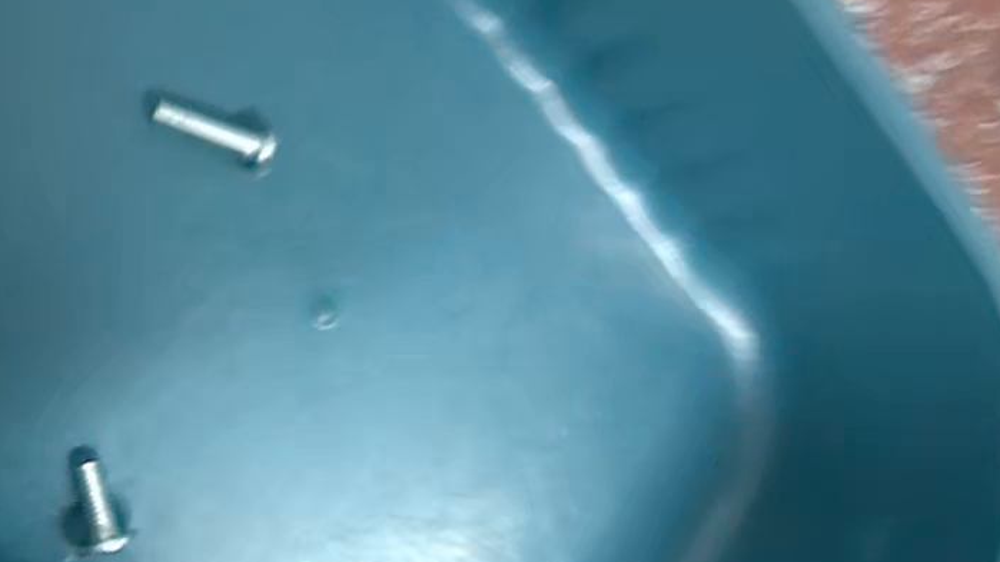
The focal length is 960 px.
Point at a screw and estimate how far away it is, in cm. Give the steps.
Pixel: (248, 137)
Edge pixels: (151, 96), (274, 152)
Span in the image = √((274 − 151)² + (152 − 96)²) = 135 px
Real span ≈ 2.5 cm
Distance from the camera = focal length × real span ÷ span in the image = 960 × 2.5 ÷ 135 = 17.8 cm
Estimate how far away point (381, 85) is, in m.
0.198
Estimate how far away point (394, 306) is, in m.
0.202
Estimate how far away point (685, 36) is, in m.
0.177
